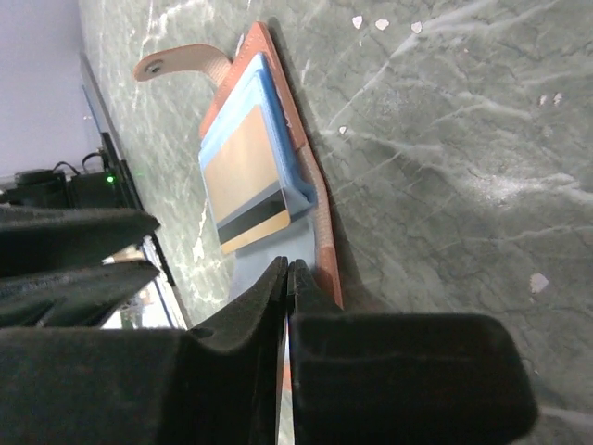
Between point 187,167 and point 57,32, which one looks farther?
point 57,32

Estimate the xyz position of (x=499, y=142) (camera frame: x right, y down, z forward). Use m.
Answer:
(0.048, -0.019, 0.089)

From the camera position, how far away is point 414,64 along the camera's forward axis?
103 mm

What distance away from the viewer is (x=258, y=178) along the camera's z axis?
6.54 inches

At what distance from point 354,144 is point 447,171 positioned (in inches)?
1.50

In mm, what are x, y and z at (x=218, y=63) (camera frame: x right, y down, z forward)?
(-46, -83, 193)

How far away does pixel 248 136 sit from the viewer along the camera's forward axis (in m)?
0.166

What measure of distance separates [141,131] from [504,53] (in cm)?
38.7

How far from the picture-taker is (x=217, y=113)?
0.204 metres

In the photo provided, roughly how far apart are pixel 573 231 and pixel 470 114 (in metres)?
0.037

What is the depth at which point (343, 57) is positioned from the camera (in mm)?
125

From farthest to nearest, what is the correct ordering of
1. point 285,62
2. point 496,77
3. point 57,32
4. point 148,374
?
point 57,32 > point 285,62 > point 496,77 > point 148,374

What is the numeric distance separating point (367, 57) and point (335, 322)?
0.103 meters

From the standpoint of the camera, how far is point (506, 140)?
8.7 cm

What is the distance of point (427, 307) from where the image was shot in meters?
0.119

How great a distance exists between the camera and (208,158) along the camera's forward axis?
0.700 feet

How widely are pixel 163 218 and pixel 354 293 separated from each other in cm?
30.8

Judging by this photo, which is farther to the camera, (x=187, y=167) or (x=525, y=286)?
(x=187, y=167)

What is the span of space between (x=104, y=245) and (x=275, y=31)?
125 mm

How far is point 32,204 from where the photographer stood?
466mm

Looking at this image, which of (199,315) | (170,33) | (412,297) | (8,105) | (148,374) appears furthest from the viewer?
(8,105)

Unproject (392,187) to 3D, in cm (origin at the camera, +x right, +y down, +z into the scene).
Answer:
(2.9, -1.1, 12.0)

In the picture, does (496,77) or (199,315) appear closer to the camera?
(496,77)
